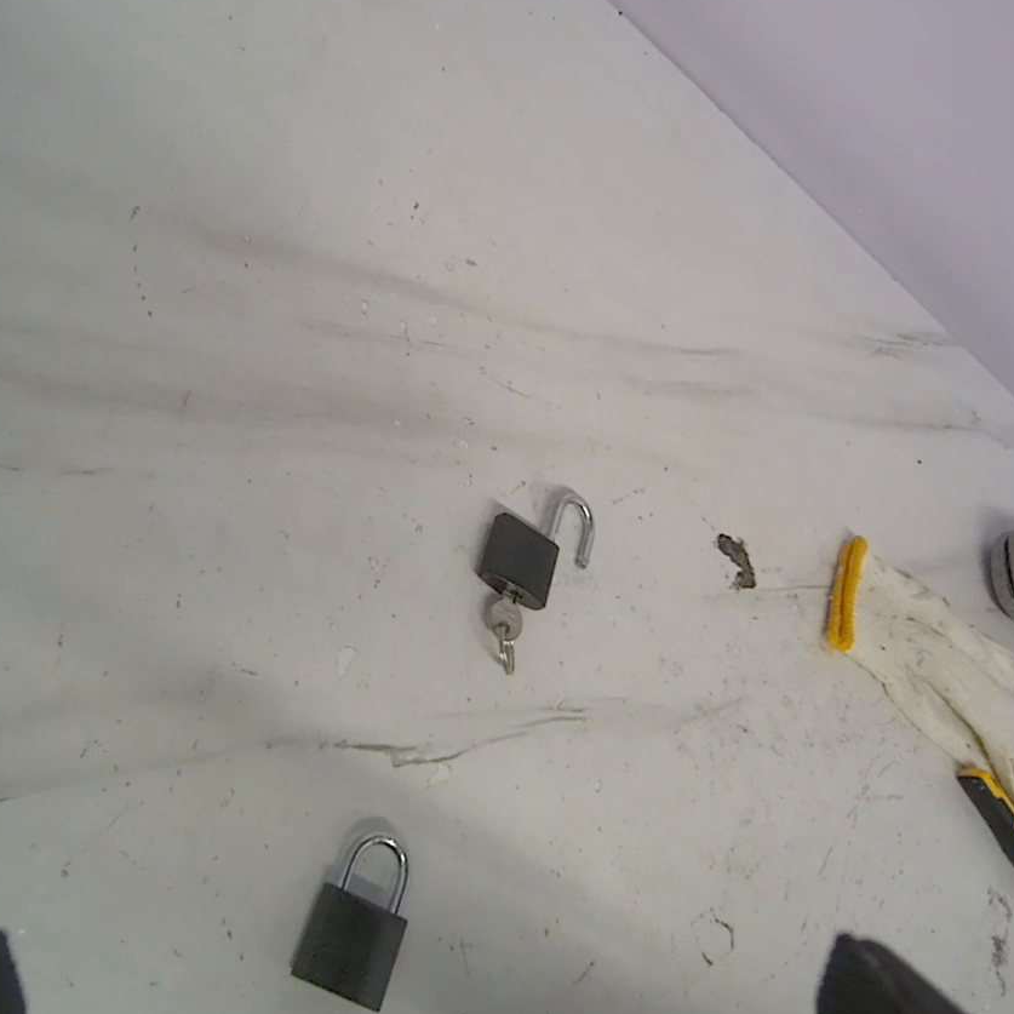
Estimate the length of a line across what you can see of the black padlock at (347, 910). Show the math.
Physical span: about 3.3 cm
Edge pixels: (316, 899), (405, 931)
Span in the image = sqrt((405 - 316)^2 + (931 - 899)^2) = 95 px
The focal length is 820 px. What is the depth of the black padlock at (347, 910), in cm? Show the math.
Distance from the camera = focal length * physical span / span in the image = 820 * 3.3 / 95 = 28.5 cm
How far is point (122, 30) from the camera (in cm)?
33.0
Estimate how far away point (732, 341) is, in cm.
47.0
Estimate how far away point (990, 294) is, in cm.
58.5
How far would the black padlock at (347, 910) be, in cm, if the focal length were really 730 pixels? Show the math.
Distance from the camera = focal length * physical span / span in the image = 730 * 3.3 / 95 = 25.4 cm
